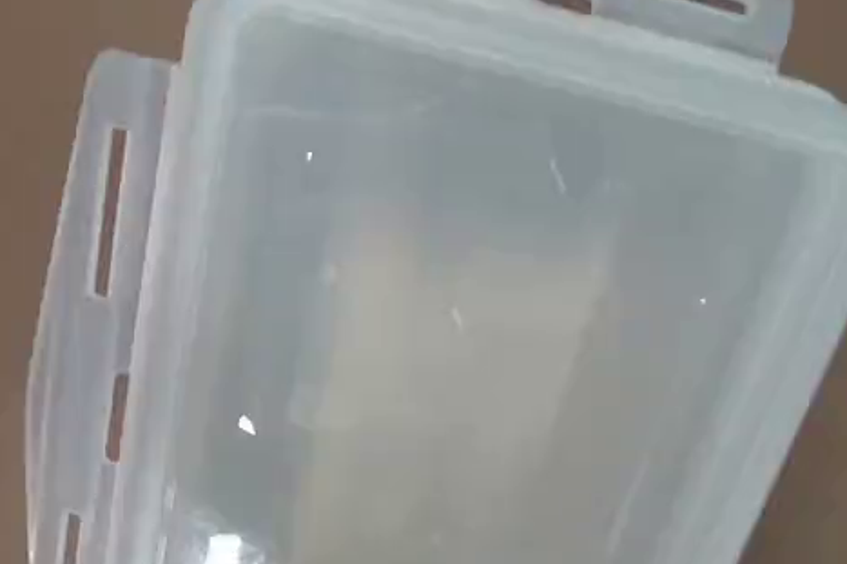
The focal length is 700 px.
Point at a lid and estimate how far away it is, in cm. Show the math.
Position in the image: (486, 272)
Edges: (49, 279), (821, 371)
Size in pixels = sqrt((821 - 49)^2 + (371 - 279)^2) = 777 px
Physical size: about 28.4 cm
Distance = focal length * physical size / size in pixels = 700 * 28.4 / 777 = 25.6 cm
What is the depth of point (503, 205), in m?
0.24
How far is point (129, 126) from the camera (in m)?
0.26
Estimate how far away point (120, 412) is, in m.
0.29
